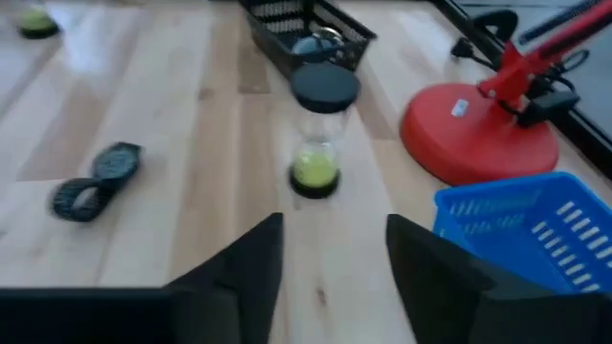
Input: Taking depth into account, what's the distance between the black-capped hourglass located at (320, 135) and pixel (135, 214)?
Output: Looks like 155 mm.
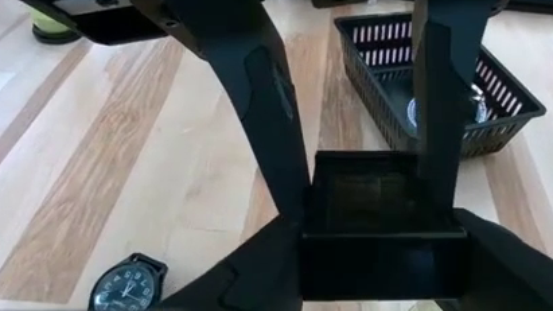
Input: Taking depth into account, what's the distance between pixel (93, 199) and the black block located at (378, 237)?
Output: Looks like 262 mm.
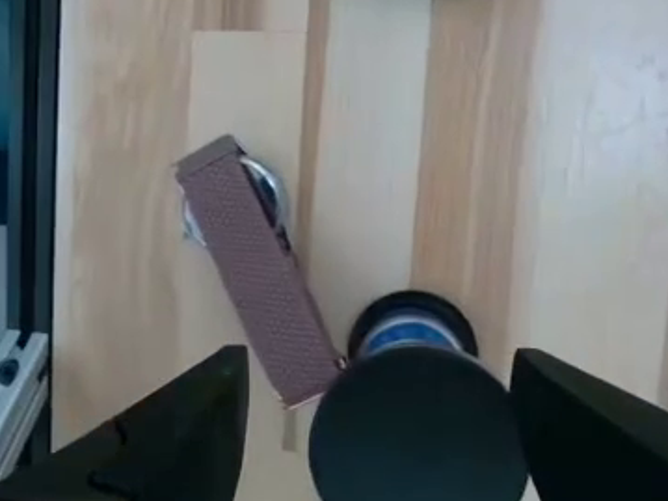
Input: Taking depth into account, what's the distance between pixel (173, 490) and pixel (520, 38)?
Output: Looks like 195 mm.
